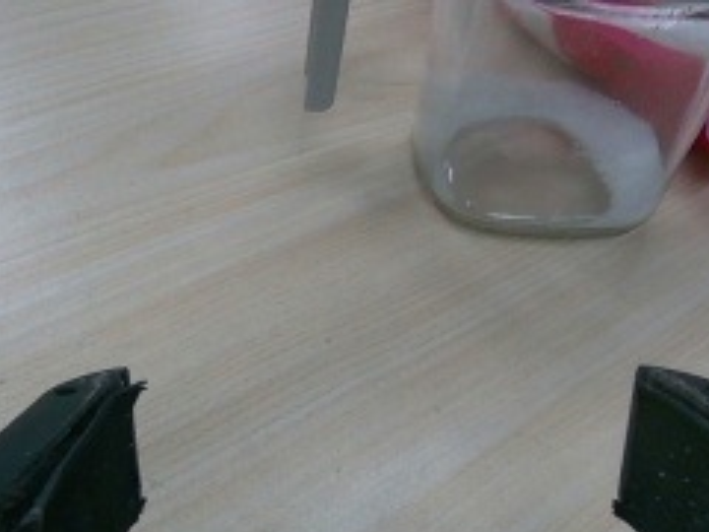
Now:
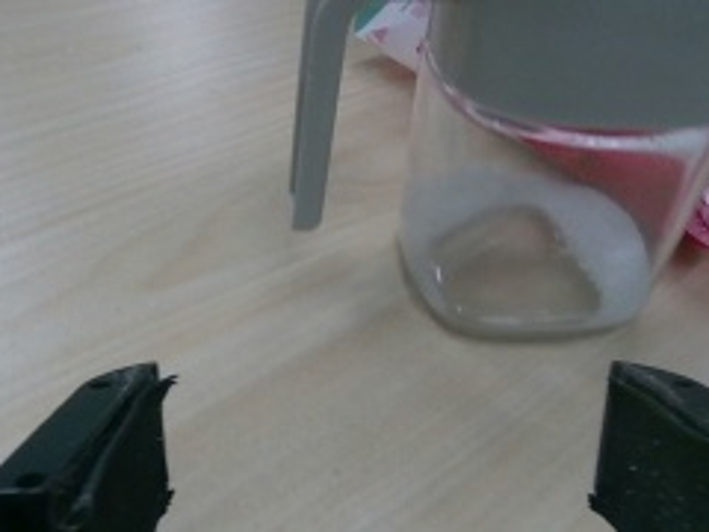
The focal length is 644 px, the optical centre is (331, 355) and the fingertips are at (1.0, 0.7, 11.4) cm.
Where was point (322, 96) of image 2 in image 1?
out of view
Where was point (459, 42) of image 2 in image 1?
out of view
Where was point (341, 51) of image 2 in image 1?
out of view
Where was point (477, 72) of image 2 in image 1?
out of view
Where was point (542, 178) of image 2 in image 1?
[563, 89]
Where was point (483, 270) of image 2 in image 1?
[496, 170]
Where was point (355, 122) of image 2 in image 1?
[384, 26]
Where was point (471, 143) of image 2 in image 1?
[492, 48]
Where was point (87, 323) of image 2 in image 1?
[98, 193]
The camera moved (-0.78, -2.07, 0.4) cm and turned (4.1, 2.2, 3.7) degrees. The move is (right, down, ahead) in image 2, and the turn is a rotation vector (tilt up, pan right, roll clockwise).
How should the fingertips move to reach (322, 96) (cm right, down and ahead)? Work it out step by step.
In image 1: out of view, so can't triangulate
Depth by eye ≈ 15.1 cm
Right of the camera = (x - centre x) · depth / focal length = (322 - 331) · 15.1 / 644 = -0.2 cm
Down from the camera = (y - centre y) · depth / focal length = (96 - 355) · 15.1 / 644 = -6.1 cm
From the fingertips = (right, down, depth) - fingertips = (-0.2, -6.1, 15.1) - (1.0, 0.7, 11.4) = (-1.2, -6.8, 3.7) cm
Between the fingers? no
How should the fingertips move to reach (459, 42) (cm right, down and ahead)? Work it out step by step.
In image 1: out of view, so can't triangulate
Depth by eye ≈ 15.5 cm
Right of the camera = (x - centre x) · depth / focal length = (459 - 331) · 15.5 / 644 = 3.1 cm
Down from the camera = (y - centre y) · depth / focal length = (42 - 355) · 15.5 / 644 = -7.5 cm
From the fingertips = (right, down, depth) - fingertips = (3.1, -7.5, 15.5) - (1.0, 0.7, 11.4) = (2.1, -8.2, 4.1) cm
Between the fingers? no
